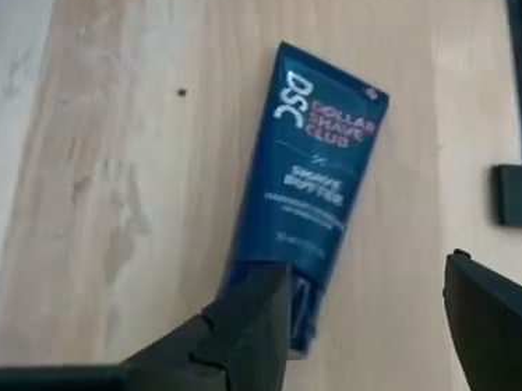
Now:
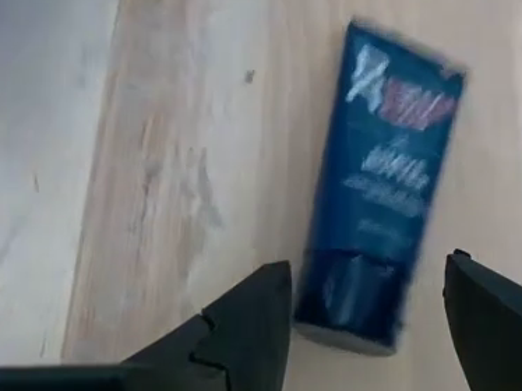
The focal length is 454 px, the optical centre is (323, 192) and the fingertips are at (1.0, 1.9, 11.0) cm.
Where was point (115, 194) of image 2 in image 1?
[42, 205]
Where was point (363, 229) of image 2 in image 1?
[280, 242]
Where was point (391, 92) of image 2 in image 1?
[318, 110]
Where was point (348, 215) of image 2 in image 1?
[269, 227]
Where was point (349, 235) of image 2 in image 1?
[269, 246]
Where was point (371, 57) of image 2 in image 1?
[300, 77]
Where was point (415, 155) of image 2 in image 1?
[336, 170]
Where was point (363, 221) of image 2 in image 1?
[279, 234]
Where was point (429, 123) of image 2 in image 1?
[352, 140]
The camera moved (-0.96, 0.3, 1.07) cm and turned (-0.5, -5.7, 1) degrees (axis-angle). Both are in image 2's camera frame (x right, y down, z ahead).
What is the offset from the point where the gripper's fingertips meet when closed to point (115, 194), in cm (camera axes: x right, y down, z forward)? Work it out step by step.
Match in image 1: (42, 205)
Lens distortion: small, but the shift is too small to rely on once the turn is undone
Depth ~ 12.6 cm
Right of the camera = (x - centre x) * depth / focal length = (115 - 323) * 12.6 / 454 = -5.8 cm
Down from the camera = (y - centre y) * depth / focal length = (194 - 192) * 12.6 / 454 = 0.1 cm
Offset = (right, down, depth) - fingertips = (-5.8, 0.1, 12.6) - (1.0, 1.9, 11.0) = (-6.8, -1.8, 1.6) cm
Would the fingertips close on that exact spot? no
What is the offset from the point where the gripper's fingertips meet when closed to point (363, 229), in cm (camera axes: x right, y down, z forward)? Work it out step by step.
Match in image 1: (280, 242)
Lens distortion: small
Without the rotation = (280, 242) rotated by (0.5, 5.7, -1) degrees = (326, 238)
Shift in x = 326 - 363 = -37 px
Pixels from centre = 326 - 323 = 3 px
Depth = (focal length * move right - pixels from centre * move ahead) / shift = (454 * (-0.96) - 3 * 1.07) / (-37) = (-435.84 - 3.21) / (-37) = -439.05 / (-37) = 11.9 cm
Right of the camera = (x - centre x) * depth / focal length = (363 - 323) * 11.9 / 454 = 1.0 cm
Down from the camera = (y - centre y) * depth / focal length = (229 - 192) * 11.9 / 454 = 1.0 cm
Offset = (right, down, depth) - fingertips = (1.0, 1.0, 11.9) - (1.0, 1.9, 11.0) = (0.0, -0.9, 0.9) cm
Would the fingertips close on that exact spot? maybe
